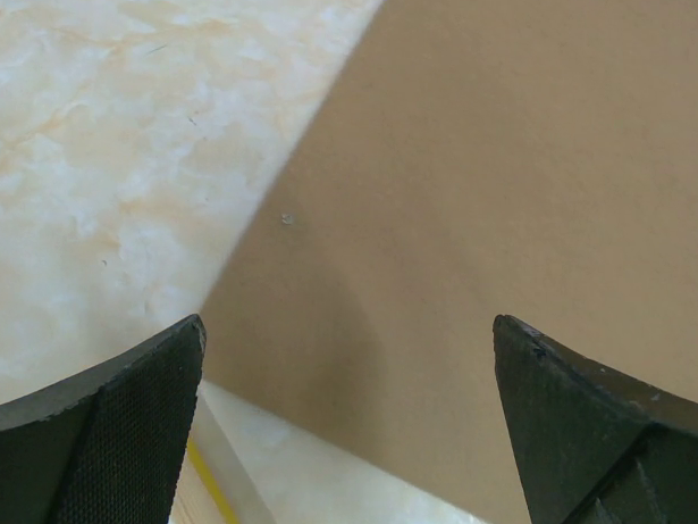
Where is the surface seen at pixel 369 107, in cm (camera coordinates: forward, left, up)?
(23.8, -1.0, 7.5)

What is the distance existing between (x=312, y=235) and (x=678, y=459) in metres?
0.168

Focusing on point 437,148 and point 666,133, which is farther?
point 666,133

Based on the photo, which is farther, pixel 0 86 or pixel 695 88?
pixel 695 88

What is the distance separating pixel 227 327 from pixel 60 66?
13.8cm

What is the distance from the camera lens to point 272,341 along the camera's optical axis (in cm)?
20.4

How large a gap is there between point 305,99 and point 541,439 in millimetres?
181

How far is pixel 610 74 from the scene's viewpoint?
10.67 inches

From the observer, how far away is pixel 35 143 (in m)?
0.205

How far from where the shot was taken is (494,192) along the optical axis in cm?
24.0

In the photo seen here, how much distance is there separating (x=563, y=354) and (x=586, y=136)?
0.616ft

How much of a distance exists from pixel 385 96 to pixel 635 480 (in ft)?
0.669

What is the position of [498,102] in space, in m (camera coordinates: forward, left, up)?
(0.253, -0.077, 0.082)

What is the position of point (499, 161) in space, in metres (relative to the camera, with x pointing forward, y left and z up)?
(0.245, -0.075, 0.050)

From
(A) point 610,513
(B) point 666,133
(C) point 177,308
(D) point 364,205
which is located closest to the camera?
(A) point 610,513

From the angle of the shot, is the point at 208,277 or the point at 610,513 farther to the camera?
the point at 208,277

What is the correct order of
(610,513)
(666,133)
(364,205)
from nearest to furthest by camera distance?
(610,513) < (364,205) < (666,133)

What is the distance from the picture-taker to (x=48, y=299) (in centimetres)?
19.2

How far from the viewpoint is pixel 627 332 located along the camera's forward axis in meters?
0.236

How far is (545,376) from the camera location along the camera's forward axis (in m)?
0.108

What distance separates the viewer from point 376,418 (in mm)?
204

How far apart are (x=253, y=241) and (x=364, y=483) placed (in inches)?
4.35

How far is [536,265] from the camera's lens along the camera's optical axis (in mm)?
235
